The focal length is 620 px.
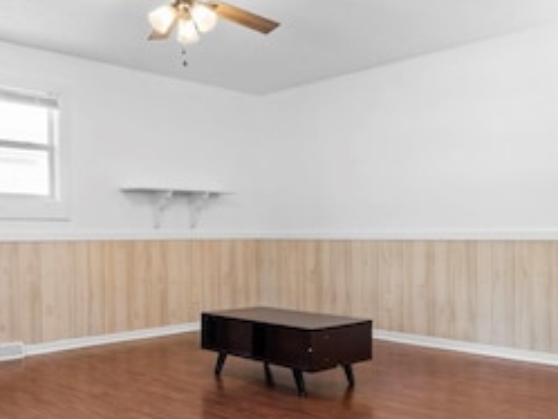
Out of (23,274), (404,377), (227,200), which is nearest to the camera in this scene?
(404,377)

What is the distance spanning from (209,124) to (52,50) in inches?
72.1

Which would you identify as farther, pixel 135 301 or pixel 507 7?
pixel 135 301

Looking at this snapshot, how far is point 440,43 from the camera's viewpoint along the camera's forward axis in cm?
533

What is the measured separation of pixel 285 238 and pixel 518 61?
293cm

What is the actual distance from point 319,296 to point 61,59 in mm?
3357

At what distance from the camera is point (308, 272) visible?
6.56 meters

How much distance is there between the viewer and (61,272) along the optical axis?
530 cm

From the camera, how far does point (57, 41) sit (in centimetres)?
509

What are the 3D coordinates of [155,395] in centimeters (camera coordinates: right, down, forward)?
(-77, 117, 374)

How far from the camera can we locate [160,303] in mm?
6003

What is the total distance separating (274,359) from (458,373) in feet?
4.61

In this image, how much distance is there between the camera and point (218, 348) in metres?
4.29

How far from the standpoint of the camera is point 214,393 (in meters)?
3.81

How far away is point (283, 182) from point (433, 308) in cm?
230

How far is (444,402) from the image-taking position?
3585 millimetres

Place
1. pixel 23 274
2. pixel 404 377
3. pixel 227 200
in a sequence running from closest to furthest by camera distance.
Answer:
pixel 404 377 < pixel 23 274 < pixel 227 200

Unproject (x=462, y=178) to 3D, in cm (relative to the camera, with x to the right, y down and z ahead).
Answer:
(157, -25, 540)

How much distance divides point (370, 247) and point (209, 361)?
2070 mm

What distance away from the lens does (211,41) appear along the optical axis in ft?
17.1

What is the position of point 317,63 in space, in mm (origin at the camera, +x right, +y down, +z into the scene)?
(340, -1327, 5886)

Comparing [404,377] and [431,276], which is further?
[431,276]
